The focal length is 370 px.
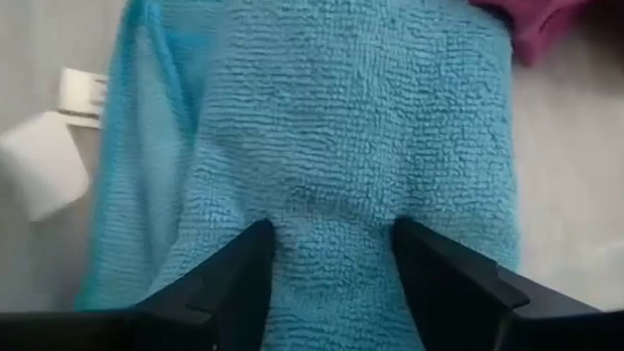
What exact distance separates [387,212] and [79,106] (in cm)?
12.0

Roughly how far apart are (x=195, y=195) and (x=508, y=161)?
0.293 ft

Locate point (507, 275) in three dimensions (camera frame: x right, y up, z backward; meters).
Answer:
(0.038, -0.020, -0.073)

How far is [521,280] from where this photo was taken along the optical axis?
71mm

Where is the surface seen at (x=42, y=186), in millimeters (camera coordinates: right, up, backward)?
(-98, -4, -131)

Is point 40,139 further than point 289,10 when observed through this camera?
Yes

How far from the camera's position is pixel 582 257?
0.115 m

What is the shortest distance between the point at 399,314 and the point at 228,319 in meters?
0.055

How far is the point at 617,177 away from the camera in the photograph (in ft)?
0.392

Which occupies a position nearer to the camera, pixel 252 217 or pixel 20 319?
pixel 20 319

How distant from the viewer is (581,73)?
127 mm

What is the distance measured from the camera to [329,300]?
0.100 metres

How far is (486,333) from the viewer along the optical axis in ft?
0.213

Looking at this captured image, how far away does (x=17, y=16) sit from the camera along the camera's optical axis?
14.8 cm

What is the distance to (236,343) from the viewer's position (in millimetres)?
67

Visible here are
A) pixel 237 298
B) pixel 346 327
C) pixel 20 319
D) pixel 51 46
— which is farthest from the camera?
pixel 51 46

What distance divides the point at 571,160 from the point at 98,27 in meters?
0.179

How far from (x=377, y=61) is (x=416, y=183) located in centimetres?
3.7

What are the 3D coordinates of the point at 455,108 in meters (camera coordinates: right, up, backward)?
(0.041, 0.019, -0.108)

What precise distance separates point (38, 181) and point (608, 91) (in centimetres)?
20.2

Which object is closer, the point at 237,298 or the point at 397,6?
the point at 237,298

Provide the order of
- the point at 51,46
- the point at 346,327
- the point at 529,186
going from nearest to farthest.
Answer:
the point at 346,327
the point at 529,186
the point at 51,46

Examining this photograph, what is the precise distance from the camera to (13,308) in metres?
0.122
